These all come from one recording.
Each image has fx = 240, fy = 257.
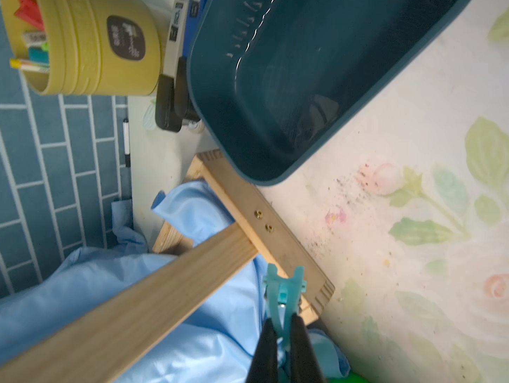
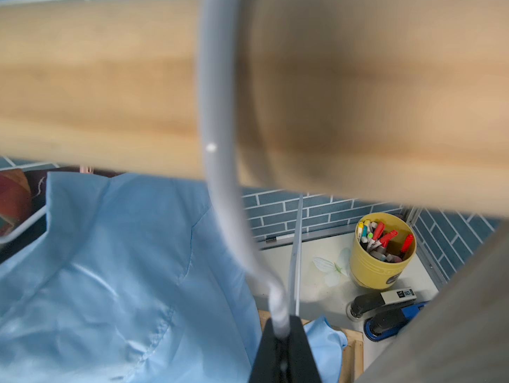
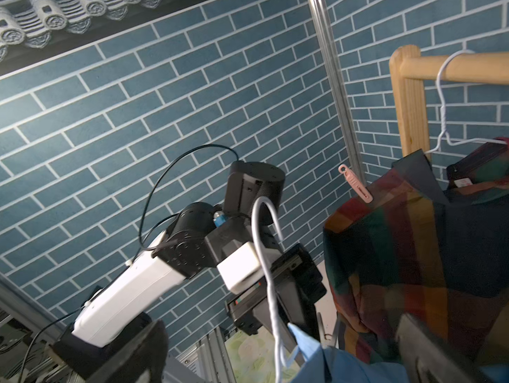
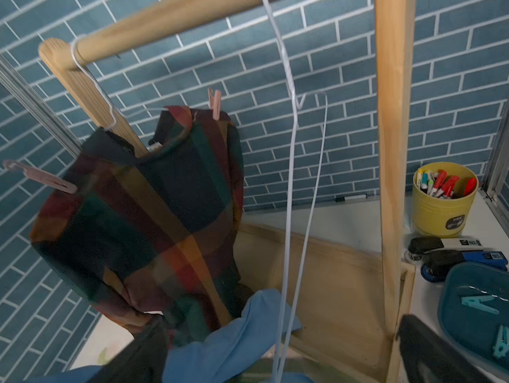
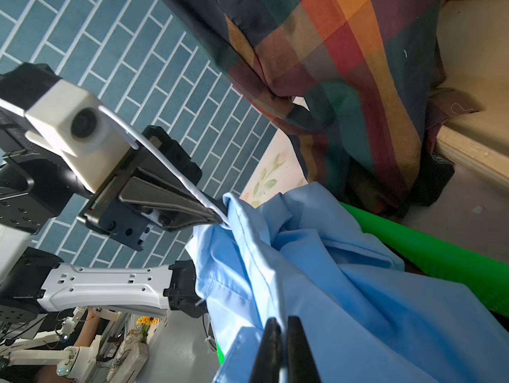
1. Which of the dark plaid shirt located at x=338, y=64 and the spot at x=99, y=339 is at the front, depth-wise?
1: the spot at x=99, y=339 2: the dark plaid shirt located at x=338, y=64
2: the dark plaid shirt located at x=338, y=64
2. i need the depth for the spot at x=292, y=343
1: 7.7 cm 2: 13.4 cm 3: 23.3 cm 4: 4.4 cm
1: 7.7 cm
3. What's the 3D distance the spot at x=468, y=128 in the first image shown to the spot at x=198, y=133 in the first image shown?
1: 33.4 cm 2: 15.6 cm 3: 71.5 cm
1: 33.4 cm
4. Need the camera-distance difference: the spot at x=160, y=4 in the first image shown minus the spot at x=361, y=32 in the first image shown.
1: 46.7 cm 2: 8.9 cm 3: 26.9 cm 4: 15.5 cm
4: 15.5 cm
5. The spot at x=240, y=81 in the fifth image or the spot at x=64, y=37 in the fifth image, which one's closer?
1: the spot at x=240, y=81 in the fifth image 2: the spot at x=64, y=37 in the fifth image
1: the spot at x=240, y=81 in the fifth image
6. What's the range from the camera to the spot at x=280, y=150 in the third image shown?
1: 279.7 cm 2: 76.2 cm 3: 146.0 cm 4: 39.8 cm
2: 76.2 cm
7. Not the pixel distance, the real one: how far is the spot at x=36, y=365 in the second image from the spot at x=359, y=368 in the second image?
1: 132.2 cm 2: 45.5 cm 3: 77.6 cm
2: 45.5 cm
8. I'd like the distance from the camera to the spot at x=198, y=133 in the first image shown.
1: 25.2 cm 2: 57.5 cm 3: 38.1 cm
3: 38.1 cm
